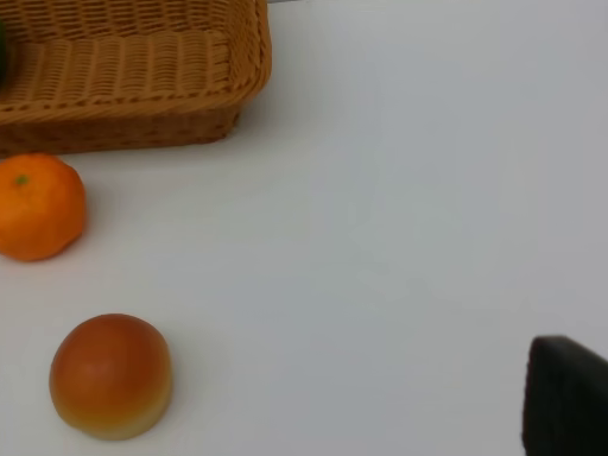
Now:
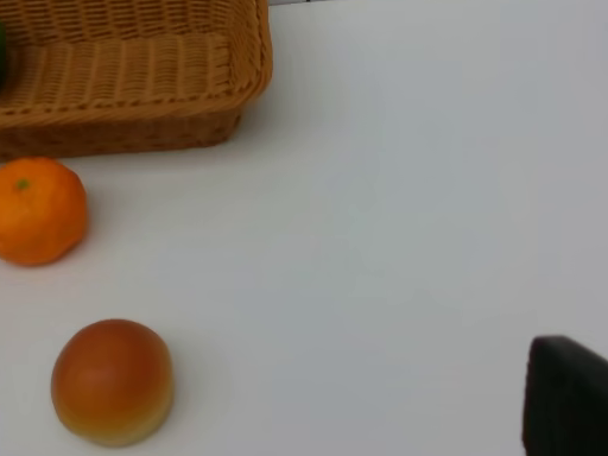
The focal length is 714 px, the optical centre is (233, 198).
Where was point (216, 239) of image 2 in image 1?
[215, 235]
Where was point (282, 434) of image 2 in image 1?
[280, 428]
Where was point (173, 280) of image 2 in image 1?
[172, 276]
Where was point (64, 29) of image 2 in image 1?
[63, 26]
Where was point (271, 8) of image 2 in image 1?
[270, 6]
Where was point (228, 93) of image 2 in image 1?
[227, 90]
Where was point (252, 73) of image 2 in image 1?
[251, 70]
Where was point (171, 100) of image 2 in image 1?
[170, 97]
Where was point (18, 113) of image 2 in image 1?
[17, 109]
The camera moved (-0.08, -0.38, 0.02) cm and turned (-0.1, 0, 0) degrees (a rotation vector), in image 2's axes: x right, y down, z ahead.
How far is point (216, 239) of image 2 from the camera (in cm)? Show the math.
In image 1: (215, 235)
Lens distortion: small
With the camera's turn undone = (215, 235) rotated by (0.1, 0, 0) degrees = (215, 234)
Shift in y = 234 - 239 = -5 px, too small to triangulate
Estimated depth ≈ 48.4 cm
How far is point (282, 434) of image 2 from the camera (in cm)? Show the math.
In image 1: (280, 428)
Lens distortion: small
With the camera's turn undone = (280, 428) rotated by (0.1, 0, 0) degrees = (280, 427)
Shift in y = 427 - 434 = -7 px, too small to triangulate
Estimated depth ≈ 38.8 cm
